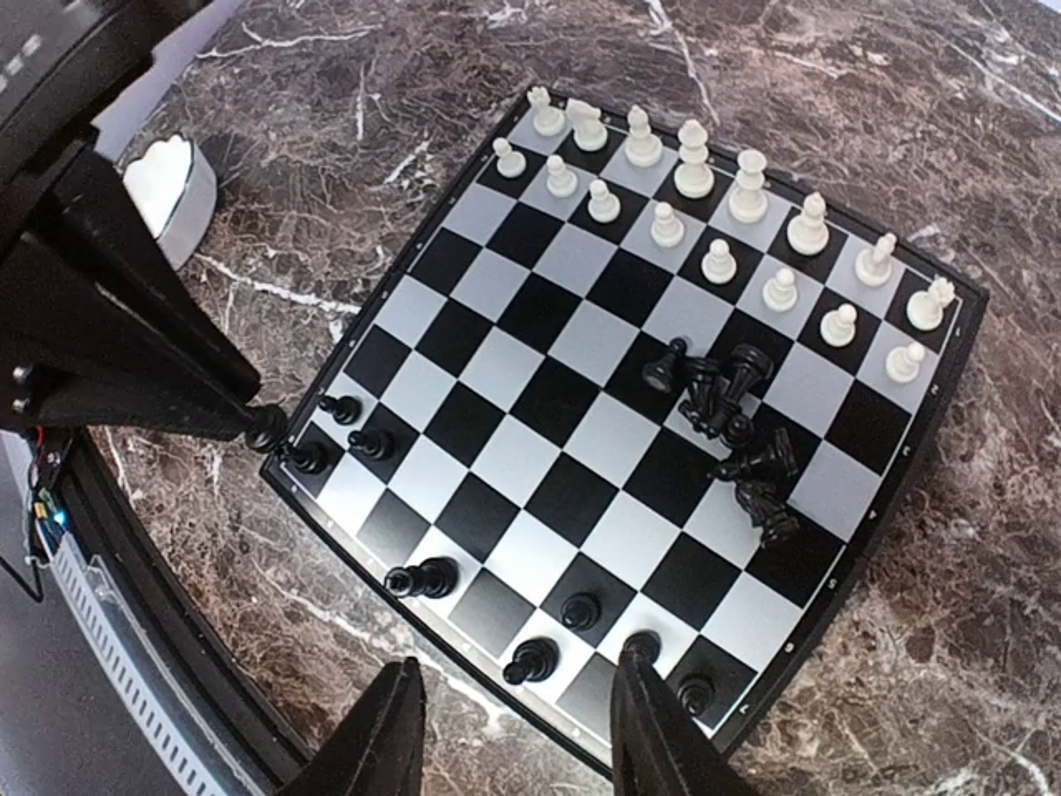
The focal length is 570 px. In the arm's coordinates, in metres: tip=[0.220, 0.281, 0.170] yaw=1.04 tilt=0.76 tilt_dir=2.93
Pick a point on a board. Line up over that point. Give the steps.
Board: pixel (542, 471)
Where the gripper would land: (617, 608)
Gap right in the image ≈ -0.032 m
Gap up in the image ≈ 0.061 m
Image right, in the arm's axes = (cos(yaw), sin(yaw)) = (cos(1.04), sin(1.04)) = (0.506, 0.862)
Image up, in the arm's axes = (-sin(yaw), cos(yaw)) = (-0.862, 0.506)
Move = gap right × image right + gap up × image up = -0.032 × (0.506, 0.862) + 0.061 × (-0.862, 0.506) = (-0.069, 0.003) m
Target = tip + move = (0.220, 0.281) + (-0.069, 0.003) = (0.151, 0.284) m
Distance to move = √((-0.069)² + 0.003²) = 0.069 m
Lined up already (within 0.02 m)? 0.069 ≥ 0.02, so no
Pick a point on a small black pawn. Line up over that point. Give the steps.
Small black pawn: pixel (436, 576)
Where the gripper would land: (617, 608)
Gap right in the image ≈ -0.079 m
Gap up in the image ≈ 0.015 m
Image right, in the arm's axes = (cos(yaw), sin(yaw)) = (cos(1.04), sin(1.04)) = (0.506, 0.862)
Image up, in the arm's axes = (-sin(yaw), cos(yaw)) = (-0.862, 0.506)
Move = gap right × image right + gap up × image up = -0.079 × (0.506, 0.862) + 0.015 × (-0.862, 0.506) = (-0.053, -0.061) m
Target = tip + move = (0.220, 0.281) + (-0.053, -0.061) = (0.167, 0.220) m
Distance to move = √((-0.053)² + (-0.061)²) = 0.081 m
Lined up already (within 0.02 m)? 0.081 ≥ 0.02, so no
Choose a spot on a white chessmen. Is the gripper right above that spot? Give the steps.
White chessmen: pixel (808, 232)
Where the gripper would land: (617, 608)
Gap right in the image ≈ 0.098 m
Gap up in the image ≈ 0.156 m
Image right, in the arm's axes = (cos(yaw), sin(yaw)) = (cos(1.04), sin(1.04)) = (0.506, 0.862)
Image up, in the arm's axes = (-sin(yaw), cos(yaw)) = (-0.862, 0.506)
Move = gap right × image right + gap up × image up = 0.098 × (0.506, 0.862) + 0.156 × (-0.862, 0.506) = (-0.085, 0.163) m
Target = tip + move = (0.220, 0.281) + (-0.085, 0.163) = (0.135, 0.444) m
Distance to move = √((-0.085)² + 0.163²) = 0.184 m
Lined up (within 0.02 m)? 0.184 ≥ 0.02, so no
